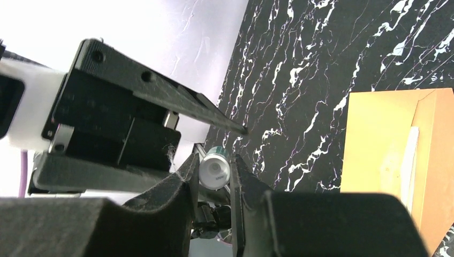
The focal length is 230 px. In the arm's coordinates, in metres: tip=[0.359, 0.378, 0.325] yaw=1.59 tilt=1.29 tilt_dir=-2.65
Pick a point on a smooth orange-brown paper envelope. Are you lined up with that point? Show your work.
Smooth orange-brown paper envelope: at (385, 112)
Going straight down, the gripper lands at: (408, 160)
Offset right in the image ≈ -0.021 m
Offset up in the image ≈ 0.070 m
Image right, in the arm's axes = (cos(yaw), sin(yaw)) = (cos(1.59), sin(1.59)) = (-0.019, 1.000)
Image up, in the arm's axes = (-sin(yaw), cos(yaw)) = (-1.000, -0.019)
Move = offset right × image right + offset up × image up = -0.021 × (-0.019, 1.000) + 0.070 × (-1.000, -0.019) = (-0.070, -0.022) m
New position = tip + move = (0.359, 0.378) + (-0.070, -0.022) = (0.289, 0.356) m
Length of the move = √((-0.070)² + (-0.022)²) = 0.073 m
Lined up (within 0.02 m)? 0.073 ≥ 0.02, so no
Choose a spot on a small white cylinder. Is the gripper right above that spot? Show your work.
Small white cylinder: at (214, 164)
Going straight down, the gripper lands at: (408, 160)
Offset right in the image ≈ 0.010 m, ignoring height (the point only appears left of the landing spot because of the viewpoint)
Offset up in the image ≈ -0.004 m
Image right, in the arm's axes = (cos(yaw), sin(yaw)) = (cos(1.59), sin(1.59)) = (-0.019, 1.000)
Image up, in the arm's axes = (-sin(yaw), cos(yaw)) = (-1.000, -0.019)
Move = offset right × image right + offset up × image up = 0.010 × (-0.019, 1.000) + (-0.004) × (-1.000, -0.019) = (0.004, 0.010) m
New position = tip + move = (0.359, 0.378) + (0.004, 0.010) = (0.363, 0.388) m
Length of the move = √(0.004² + 0.010²) = 0.011 m
Lined up (within 0.02 m)? 0.011 < 0.02, so yes
